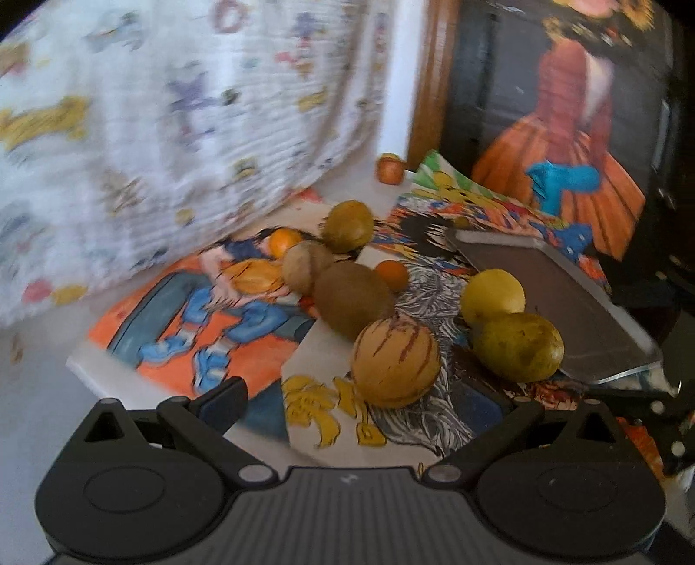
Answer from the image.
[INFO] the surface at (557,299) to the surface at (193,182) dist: 398 millimetres
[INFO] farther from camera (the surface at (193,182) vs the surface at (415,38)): the surface at (415,38)
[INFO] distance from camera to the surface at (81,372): 160 millimetres
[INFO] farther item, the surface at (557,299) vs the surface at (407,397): the surface at (557,299)
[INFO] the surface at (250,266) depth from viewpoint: 305 millimetres
